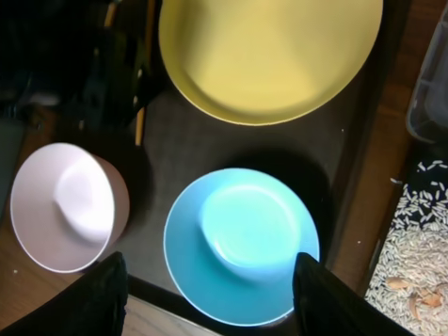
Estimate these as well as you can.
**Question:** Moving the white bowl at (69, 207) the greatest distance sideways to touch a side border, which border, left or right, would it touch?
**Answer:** right

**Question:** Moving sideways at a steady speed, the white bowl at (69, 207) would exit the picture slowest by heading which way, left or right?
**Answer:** right

